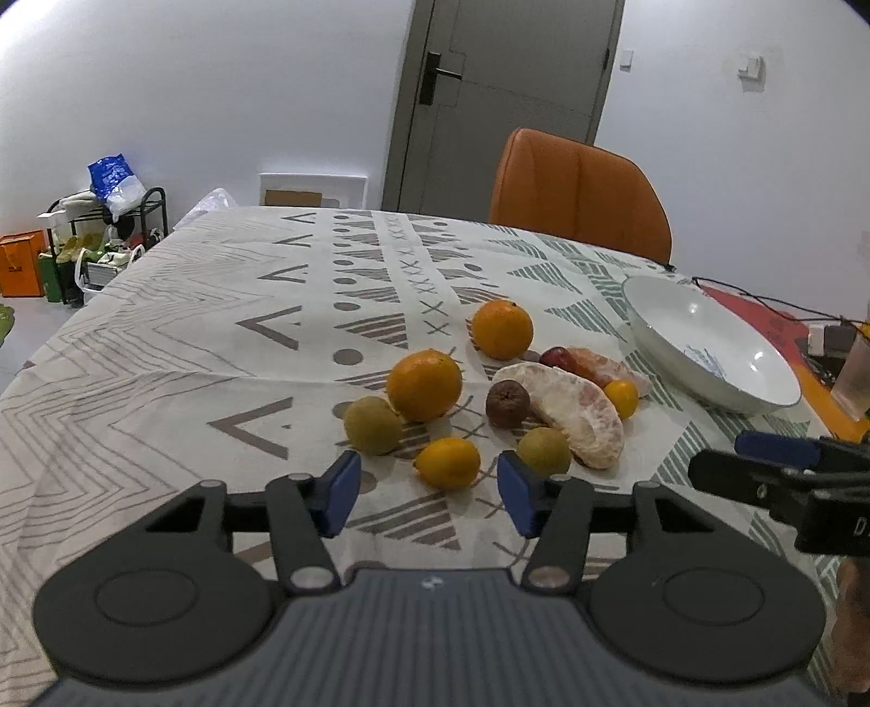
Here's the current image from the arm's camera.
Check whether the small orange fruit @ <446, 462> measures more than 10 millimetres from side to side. yes
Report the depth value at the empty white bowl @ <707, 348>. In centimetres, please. 34.9 centimetres
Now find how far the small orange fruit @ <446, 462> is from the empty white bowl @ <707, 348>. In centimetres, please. 33.6 centimetres
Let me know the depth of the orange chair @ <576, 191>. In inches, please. 31.1 inches
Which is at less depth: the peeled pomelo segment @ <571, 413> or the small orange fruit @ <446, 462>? the small orange fruit
